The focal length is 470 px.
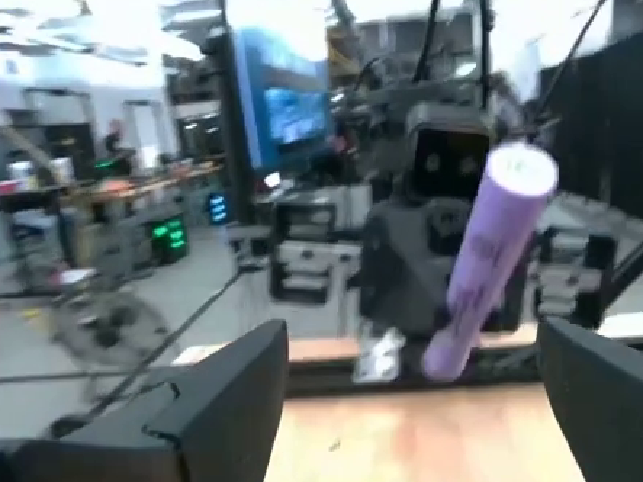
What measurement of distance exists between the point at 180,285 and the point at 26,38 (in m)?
2.883

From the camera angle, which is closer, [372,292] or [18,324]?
[372,292]

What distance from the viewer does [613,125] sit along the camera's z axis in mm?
3387

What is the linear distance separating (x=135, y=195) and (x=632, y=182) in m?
4.283

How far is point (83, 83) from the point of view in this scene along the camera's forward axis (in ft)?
16.085

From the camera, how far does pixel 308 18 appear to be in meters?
1.284

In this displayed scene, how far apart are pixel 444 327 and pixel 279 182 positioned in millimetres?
907

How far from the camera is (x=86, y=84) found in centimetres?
491.3

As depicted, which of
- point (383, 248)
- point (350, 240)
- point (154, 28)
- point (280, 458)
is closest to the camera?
point (383, 248)

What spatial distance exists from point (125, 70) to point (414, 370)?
17.152ft

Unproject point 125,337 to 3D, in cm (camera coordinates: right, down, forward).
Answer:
(-96.1, 47.9, 240.3)

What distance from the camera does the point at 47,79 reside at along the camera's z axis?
4.799 meters

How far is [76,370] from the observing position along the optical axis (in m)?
2.760

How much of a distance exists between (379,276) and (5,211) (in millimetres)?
4333

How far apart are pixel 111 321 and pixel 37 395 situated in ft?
1.961

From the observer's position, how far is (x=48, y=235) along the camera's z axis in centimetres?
395.4

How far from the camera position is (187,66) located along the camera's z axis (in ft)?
16.797

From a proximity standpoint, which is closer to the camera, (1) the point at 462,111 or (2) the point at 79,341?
(1) the point at 462,111

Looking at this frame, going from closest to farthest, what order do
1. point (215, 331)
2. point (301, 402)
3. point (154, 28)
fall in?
point (301, 402) < point (215, 331) < point (154, 28)

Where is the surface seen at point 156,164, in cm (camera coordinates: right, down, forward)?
(-174.3, -80.8, 519.9)

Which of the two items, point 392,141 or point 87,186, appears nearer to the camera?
point 392,141

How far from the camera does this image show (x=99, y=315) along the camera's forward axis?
2.407 meters

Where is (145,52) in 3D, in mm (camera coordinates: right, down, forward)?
(-1774, -1915, 5002)
